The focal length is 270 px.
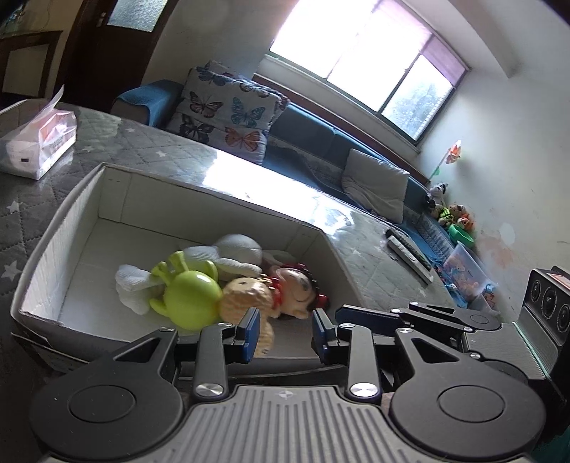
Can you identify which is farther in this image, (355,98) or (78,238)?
(355,98)

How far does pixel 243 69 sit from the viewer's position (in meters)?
1.565

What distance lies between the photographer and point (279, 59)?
2053 millimetres

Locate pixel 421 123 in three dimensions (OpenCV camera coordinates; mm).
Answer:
(1637, -1535, 2676)

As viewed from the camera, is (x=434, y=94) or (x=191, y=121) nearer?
(x=191, y=121)

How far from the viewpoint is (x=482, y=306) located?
1476 mm

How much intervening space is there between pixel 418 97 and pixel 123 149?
126.16 inches

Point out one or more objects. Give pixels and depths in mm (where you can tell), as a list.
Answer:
- tan peanut-shaped toy (246, 303)
- green alien toy (189, 296): 191 mm
- butterfly cushion (228, 110): 1386 mm
- white plush (235, 249): 256 mm
- tissue pack (36, 142)
- red dress (296, 289): 259 mm

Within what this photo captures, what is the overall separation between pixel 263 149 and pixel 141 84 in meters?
1.121

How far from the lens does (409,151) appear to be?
2739 mm

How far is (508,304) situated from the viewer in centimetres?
146.6

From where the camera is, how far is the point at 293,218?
329 mm

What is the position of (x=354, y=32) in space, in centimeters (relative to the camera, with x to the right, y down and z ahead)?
(68.2, -220.3, 196.0)

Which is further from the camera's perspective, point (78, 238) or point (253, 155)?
point (253, 155)

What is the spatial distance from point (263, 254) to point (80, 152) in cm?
34.2

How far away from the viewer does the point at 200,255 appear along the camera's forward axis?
0.230 m

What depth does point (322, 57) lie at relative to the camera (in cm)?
214.6

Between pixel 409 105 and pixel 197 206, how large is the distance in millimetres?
3160
